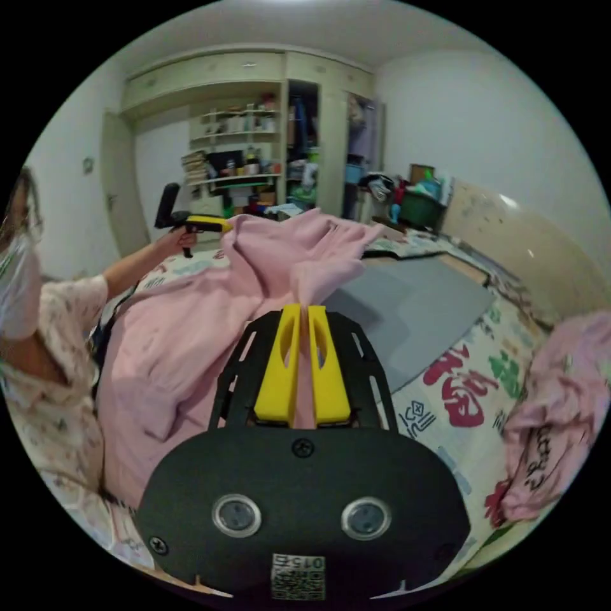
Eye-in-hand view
Note to self: check how much farther the point at (414,300) is from the camera than the point at (402,345).
Answer:
18.2 cm
Let me know the depth of the point at (204,169).
Answer:
190.7 cm
How far does the camera sit from the point at (454,268)?
Answer:
100.8 cm
I need to know: is the point at (387,182) nearer the camera than the point at (386,246) is? Return a boolean.
Answer:
false
Looking at this photo, what's the depth of the point at (454,372)?
Answer:
37.4 cm
If I drew a straight line from the point at (204,169) to the point at (386,246), how long would it be?
Answer:
270.8 cm
